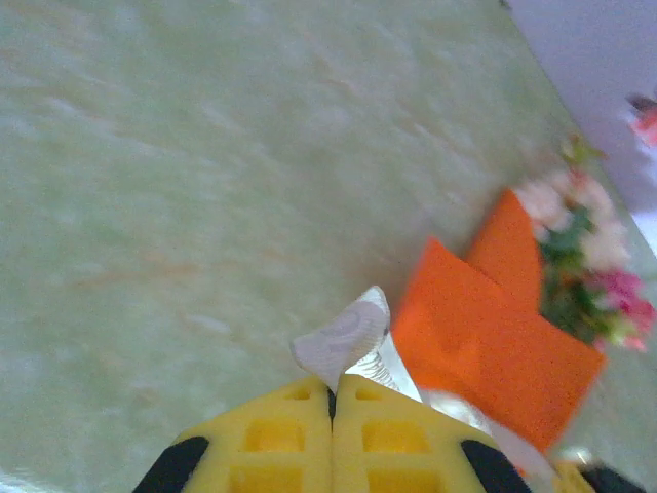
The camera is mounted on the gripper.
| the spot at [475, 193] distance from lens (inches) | 15.8 |
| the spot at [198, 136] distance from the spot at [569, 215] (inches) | 13.5 |
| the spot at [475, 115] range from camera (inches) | 15.9 |
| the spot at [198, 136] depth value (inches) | 10.8 |
